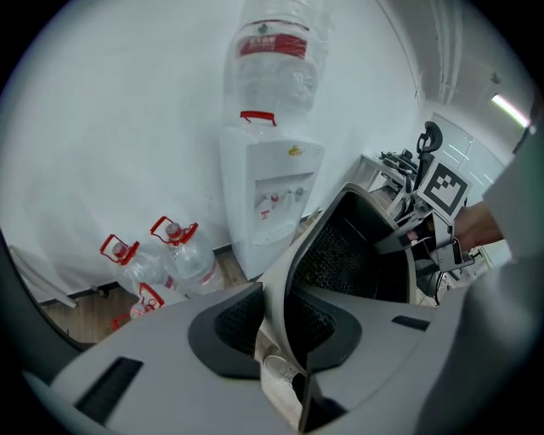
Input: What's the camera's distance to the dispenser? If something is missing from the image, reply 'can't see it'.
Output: approx. 0.416 metres
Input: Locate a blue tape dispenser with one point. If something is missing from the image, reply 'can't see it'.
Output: can't see it
